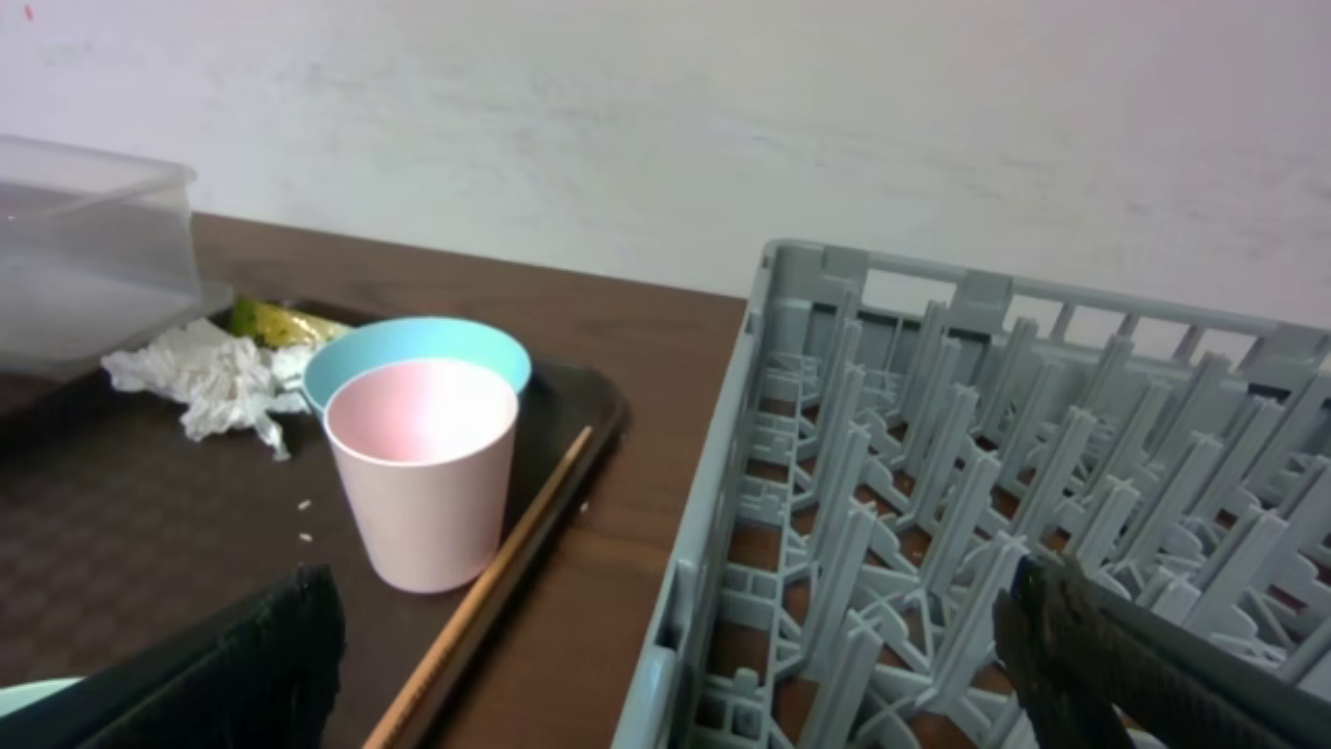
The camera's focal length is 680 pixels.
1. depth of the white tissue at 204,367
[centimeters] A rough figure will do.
37
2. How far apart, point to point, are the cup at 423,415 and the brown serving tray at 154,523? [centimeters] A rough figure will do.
14
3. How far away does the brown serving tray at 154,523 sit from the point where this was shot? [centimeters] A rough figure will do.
31
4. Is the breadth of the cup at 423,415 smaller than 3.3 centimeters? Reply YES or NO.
NO
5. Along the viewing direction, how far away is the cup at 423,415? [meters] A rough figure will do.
0.30
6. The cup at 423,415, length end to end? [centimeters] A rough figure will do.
10
